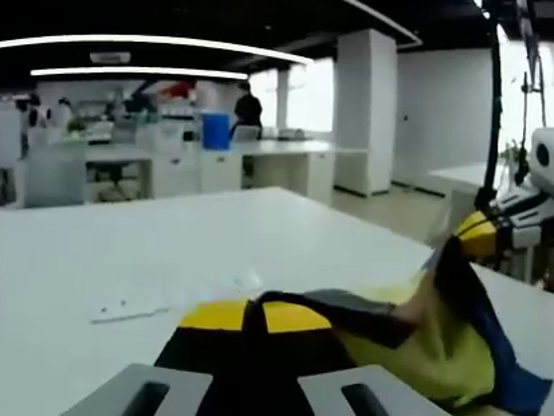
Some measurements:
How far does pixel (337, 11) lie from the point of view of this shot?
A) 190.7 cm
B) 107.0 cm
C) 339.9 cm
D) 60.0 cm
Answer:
C
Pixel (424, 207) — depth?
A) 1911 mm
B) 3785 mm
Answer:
B
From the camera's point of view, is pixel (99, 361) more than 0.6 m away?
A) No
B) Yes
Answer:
A
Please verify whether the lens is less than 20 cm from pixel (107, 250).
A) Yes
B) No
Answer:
B
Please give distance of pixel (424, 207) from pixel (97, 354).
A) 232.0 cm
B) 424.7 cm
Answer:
B
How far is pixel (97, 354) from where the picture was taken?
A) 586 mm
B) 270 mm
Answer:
B
